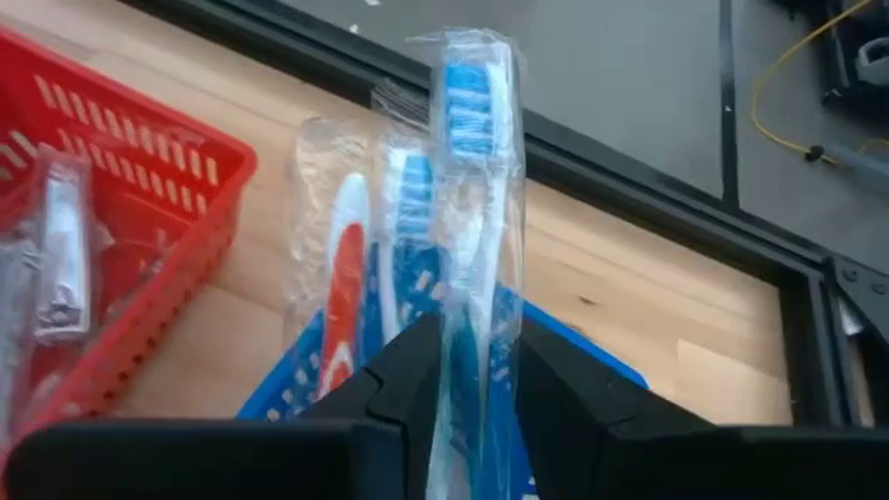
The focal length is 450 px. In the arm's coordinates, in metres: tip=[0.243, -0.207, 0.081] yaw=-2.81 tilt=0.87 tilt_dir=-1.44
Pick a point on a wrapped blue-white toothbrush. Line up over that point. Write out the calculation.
Wrapped blue-white toothbrush: pixel (475, 165)
Where the gripper would land: (484, 331)
Offset right in the picture ≈ -0.006 m
Offset up in the picture ≈ 0.036 m
Picture right, in the arm's axes = (cos(yaw), sin(yaw)) = (cos(-2.81), sin(-2.81)) = (-0.946, -0.326)
Picture up, in the arm's axes = (-sin(yaw), cos(yaw)) = (0.326, -0.946)
Move = offset right · picture right + offset up · picture up = -0.006 · (-0.946, -0.326) + 0.036 · (0.326, -0.946) = (0.017, -0.032) m
Goal = tip + move = (0.243, -0.207) + (0.017, -0.032) = (0.260, -0.239) m
Length of the move = √(0.017² + (-0.032)²) = 0.036 m
Lined up before moving (within 0.02 m)? 0.036 ≥ 0.02, so no
